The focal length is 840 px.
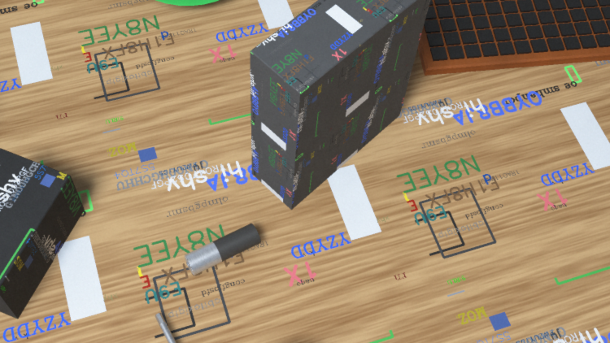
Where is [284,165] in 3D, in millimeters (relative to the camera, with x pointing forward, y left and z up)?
(761, 19, 6)

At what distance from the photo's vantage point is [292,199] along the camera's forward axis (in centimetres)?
80.1

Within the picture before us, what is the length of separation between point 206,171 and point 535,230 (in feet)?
1.088

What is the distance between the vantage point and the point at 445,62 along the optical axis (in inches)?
35.51

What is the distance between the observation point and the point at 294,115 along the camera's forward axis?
2.227 feet

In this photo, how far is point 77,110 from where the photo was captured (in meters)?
0.866

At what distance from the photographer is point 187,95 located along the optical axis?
2.892ft

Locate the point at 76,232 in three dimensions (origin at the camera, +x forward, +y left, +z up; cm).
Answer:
(79.9, 21.7, -5.8)

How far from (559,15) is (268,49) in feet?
1.395

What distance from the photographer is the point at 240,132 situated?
33.97 inches

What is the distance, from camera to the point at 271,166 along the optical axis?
0.786 m

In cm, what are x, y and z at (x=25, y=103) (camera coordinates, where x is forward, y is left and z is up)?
(86.7, 28.8, 7.0)

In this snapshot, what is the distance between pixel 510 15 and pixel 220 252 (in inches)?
16.89

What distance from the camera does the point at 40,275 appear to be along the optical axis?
766 mm

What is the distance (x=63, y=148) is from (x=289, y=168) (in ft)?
0.807

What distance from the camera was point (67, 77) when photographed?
0.885 meters
